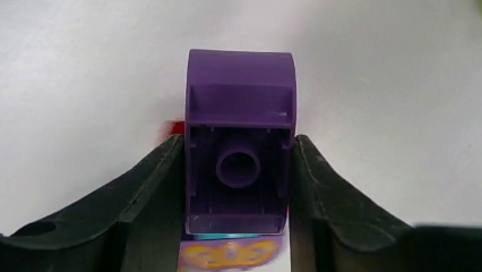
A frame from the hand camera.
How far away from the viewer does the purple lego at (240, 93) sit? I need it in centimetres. Around 12.2 centimetres.
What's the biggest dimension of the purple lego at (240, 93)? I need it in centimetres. Around 5.5 centimetres.
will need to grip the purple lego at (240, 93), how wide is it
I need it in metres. Around 0.031 metres.
